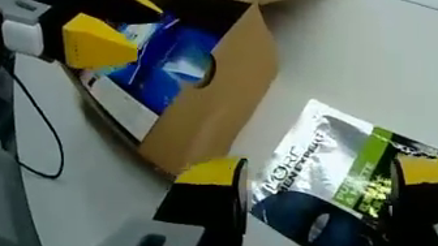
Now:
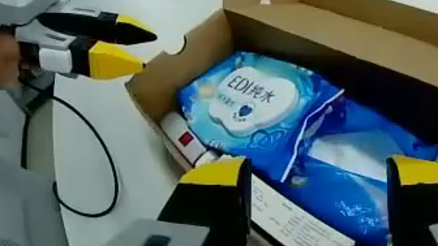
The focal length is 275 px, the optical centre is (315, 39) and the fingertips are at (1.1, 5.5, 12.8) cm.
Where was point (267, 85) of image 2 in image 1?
[138, 29]
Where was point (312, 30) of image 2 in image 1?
out of view
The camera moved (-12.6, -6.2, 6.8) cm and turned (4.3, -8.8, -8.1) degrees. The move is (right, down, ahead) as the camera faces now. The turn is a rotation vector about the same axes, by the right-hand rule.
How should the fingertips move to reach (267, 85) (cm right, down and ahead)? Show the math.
In image 1: (138, 29)
Lens distortion: too large to triangulate
Depth ≈ 26.2 cm
Right of the camera = (x − centre x) × depth / focal length = (267 − 315) × 26.2 / 275 = -4.6 cm
Down from the camera = (y − centre y) × depth / focal length = (85 − 39) × 26.2 / 275 = 4.4 cm
Offset = (right, down, depth) − fingertips = (-4.6, 4.4, 26.2) − (1.1, 5.5, 12.8) = (-5.7, -1.1, 13.4) cm
Would the fingertips close on that exact spot? no
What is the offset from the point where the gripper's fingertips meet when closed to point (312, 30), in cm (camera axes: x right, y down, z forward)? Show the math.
In image 1: out of view, so can't triangulate
Depth ≈ 28.4 cm
Right of the camera = (x − centre x) × depth / focal length = (312 − 315) × 28.4 / 275 = -0.3 cm
Down from the camera = (y − centre y) × depth / focal length = (30 − 39) × 28.4 / 275 = -0.9 cm
Offset = (right, down, depth) − fingertips = (-0.3, -0.9, 28.4) − (1.1, 5.5, 12.8) = (-1.4, -6.4, 15.6) cm
Would the fingertips close on that exact spot? no
